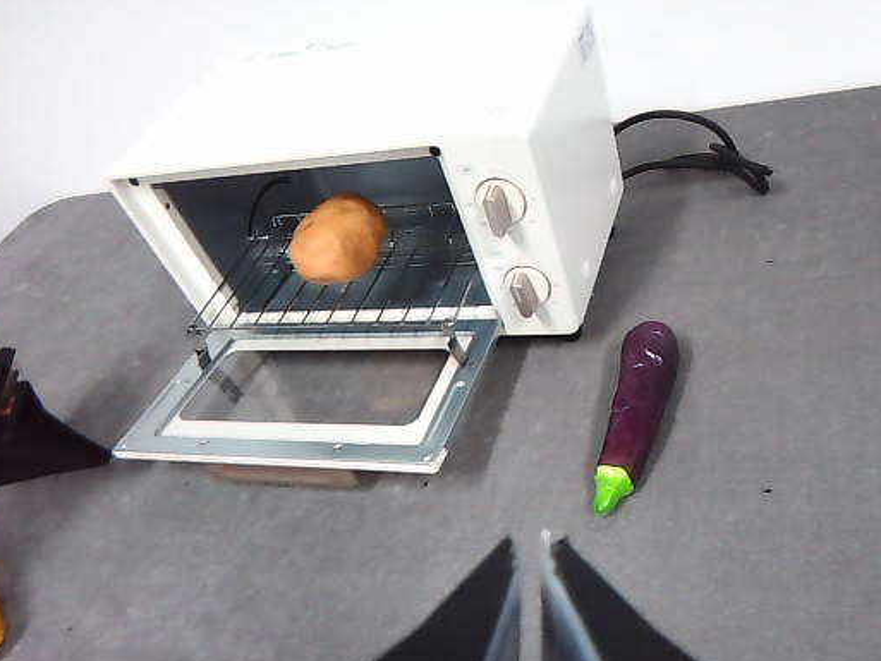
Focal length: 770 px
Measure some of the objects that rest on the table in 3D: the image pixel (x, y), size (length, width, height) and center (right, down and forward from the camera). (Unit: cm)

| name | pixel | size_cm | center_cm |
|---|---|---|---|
| purple eggplant | [650, 351] | [14.9, 3.9, 4.1] | [14.1, 6.2, 53.2] |

